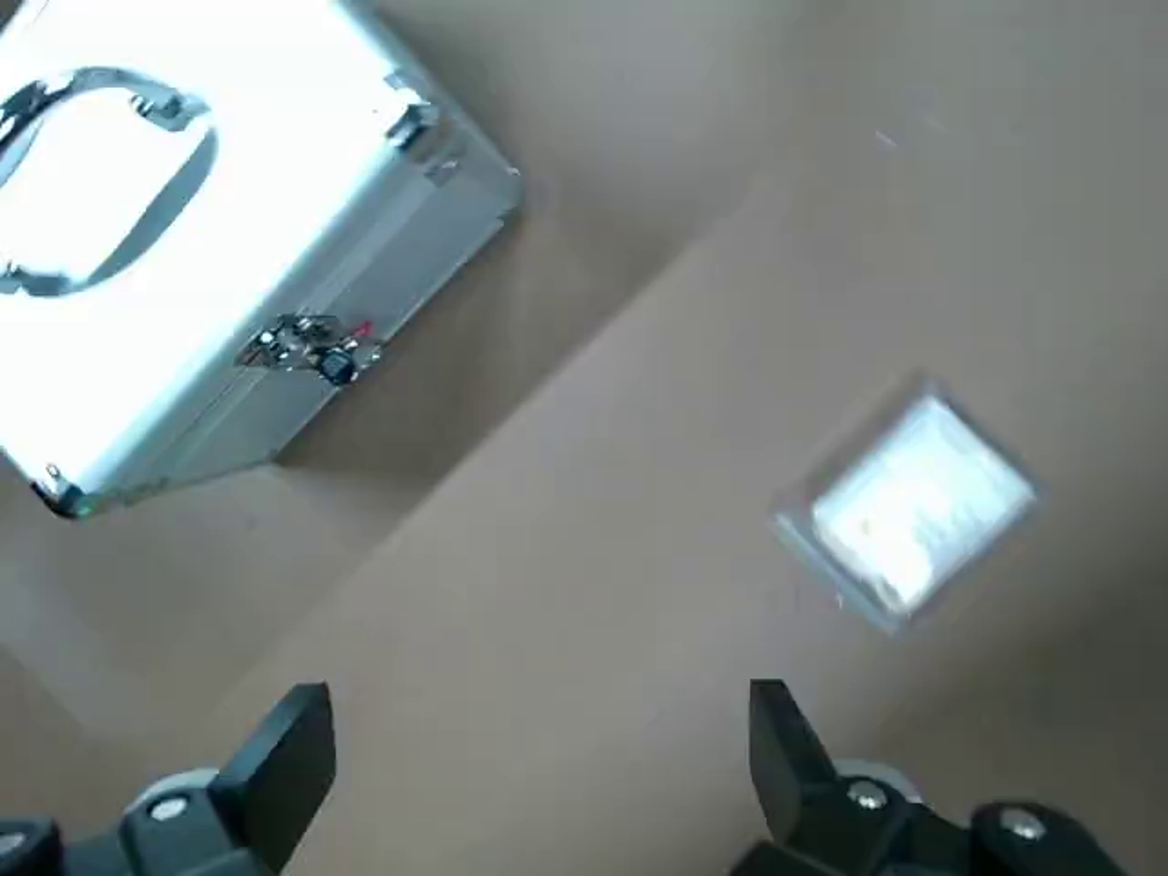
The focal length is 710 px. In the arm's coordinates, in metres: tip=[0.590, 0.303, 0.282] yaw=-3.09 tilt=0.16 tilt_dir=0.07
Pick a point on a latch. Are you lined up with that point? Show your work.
Latch: at (298, 342)
Going straight down, the gripper lands at: (647, 478)
Offset right in the image ≈ -0.149 m
Offset up in the image ≈ 0.081 m
Image right, in the arm's axes = (cos(yaw), sin(yaw)) = (cos(-3.09), sin(-3.09)) = (-0.999, -0.052)
Image up, in the arm's axes = (-sin(yaw), cos(yaw)) = (0.052, -0.999)
Move = offset right * image right + offset up * image up = -0.149 * (-0.999, -0.052) + 0.081 * (0.052, -0.999) = (0.153, -0.073) m
Target = tip + move = (0.590, 0.303) + (0.153, -0.073) = (0.743, 0.230) m
Distance to move = sqrt(0.153^2 + (-0.073)^2) = 0.170 m
Lined up (within 0.02 m)? 0.170 >= 0.02, so no
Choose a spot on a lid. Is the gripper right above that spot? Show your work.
Lid: at (285, 77)
Going straight down, the gripper lands at: (647, 478)
Offset right in the image ≈ -0.128 m
Offset up in the image ≈ 0.182 m
Image right, in the arm's axes = (cos(yaw), sin(yaw)) = (cos(-3.09), sin(-3.09)) = (-0.999, -0.052)
Image up, in the arm's axes = (-sin(yaw), cos(yaw)) = (0.052, -0.999)
Move = offset right * image right + offset up * image up = -0.128 * (-0.999, -0.052) + 0.182 * (0.052, -0.999) = (0.137, -0.175) m
Target = tip + move = (0.590, 0.303) + (0.137, -0.175) = (0.727, 0.128) m
Distance to move = sqrt(0.137^2 + (-0.175)^2) = 0.222 m
Lined up (within 0.02 m)? 0.222 >= 0.02, so no
